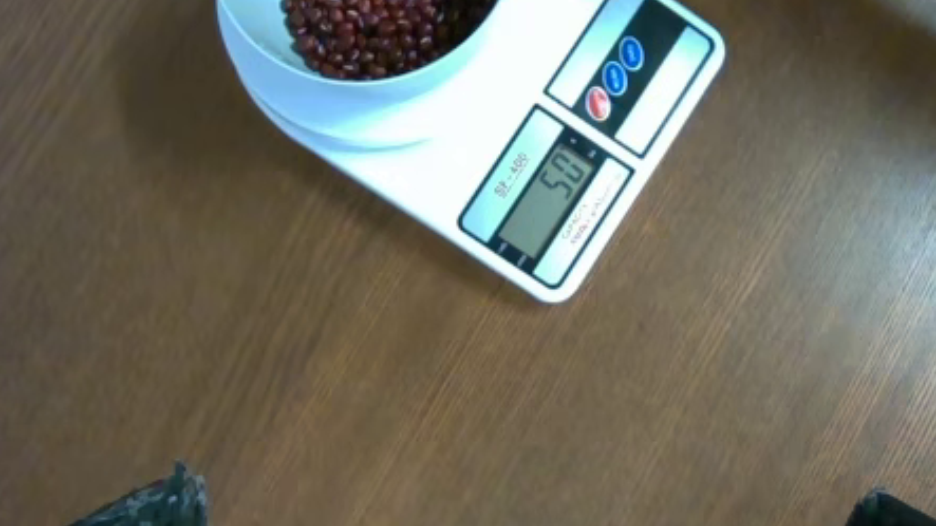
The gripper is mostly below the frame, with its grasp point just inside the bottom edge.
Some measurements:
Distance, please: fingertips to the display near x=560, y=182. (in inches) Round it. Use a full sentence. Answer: The gap between the jaw tips and the display near x=560, y=182 is about 9 inches.
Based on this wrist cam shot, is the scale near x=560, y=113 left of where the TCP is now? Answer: no
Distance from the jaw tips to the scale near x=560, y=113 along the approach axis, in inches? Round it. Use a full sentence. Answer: Looking down the gripper's axis, the fingertips are behind the scale near x=560, y=113 by 10 inches.
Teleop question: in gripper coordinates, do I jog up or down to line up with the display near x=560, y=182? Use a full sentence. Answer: To aim directly at the display near x=560, y=182, the end effector must shift, in its own frame, down.
